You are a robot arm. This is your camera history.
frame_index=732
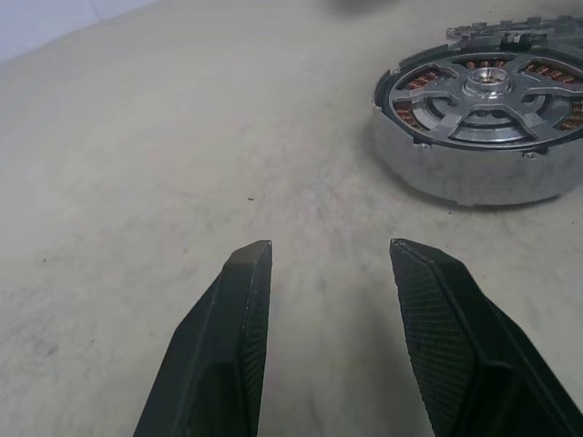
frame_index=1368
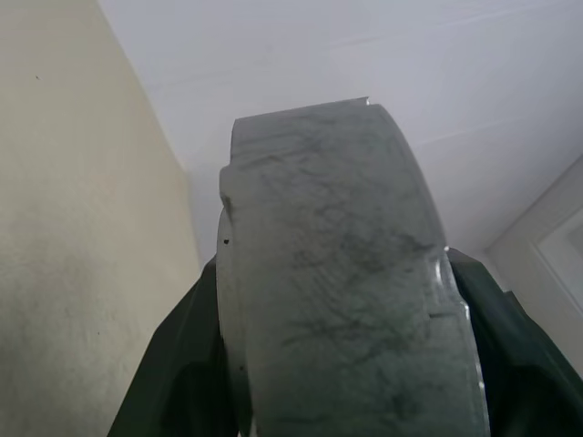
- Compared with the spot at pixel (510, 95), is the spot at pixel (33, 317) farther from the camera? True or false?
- false
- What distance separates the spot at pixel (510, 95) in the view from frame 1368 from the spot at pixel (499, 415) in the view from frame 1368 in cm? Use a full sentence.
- The vector from the spot at pixel (510, 95) in the view from frame 1368 to the spot at pixel (499, 415) in the view from frame 1368 has a length of 95.6 centimetres.
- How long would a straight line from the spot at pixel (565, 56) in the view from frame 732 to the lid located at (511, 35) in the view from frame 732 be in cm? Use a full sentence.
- The lid located at (511, 35) in the view from frame 732 lies at a distance from the spot at pixel (565, 56) in the view from frame 732 of about 2.6 centimetres.
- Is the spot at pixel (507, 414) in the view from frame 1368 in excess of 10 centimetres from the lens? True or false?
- false
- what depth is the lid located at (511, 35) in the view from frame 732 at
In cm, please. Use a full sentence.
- The distance between the lens and the lid located at (511, 35) in the view from frame 732 is 16.3 centimetres.
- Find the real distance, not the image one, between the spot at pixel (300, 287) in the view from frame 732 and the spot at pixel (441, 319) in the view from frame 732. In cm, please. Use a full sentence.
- The straight-line distance between the spot at pixel (300, 287) in the view from frame 732 and the spot at pixel (441, 319) in the view from frame 732 is 6.2 centimetres.
